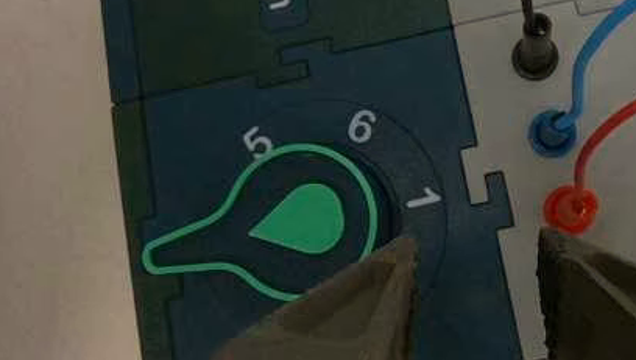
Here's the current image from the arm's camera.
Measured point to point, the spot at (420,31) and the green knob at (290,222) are 70mm apart.
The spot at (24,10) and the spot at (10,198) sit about 89mm from each other.
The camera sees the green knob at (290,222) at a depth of 180mm.
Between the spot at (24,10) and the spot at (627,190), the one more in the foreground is the spot at (627,190).
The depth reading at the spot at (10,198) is 327mm.
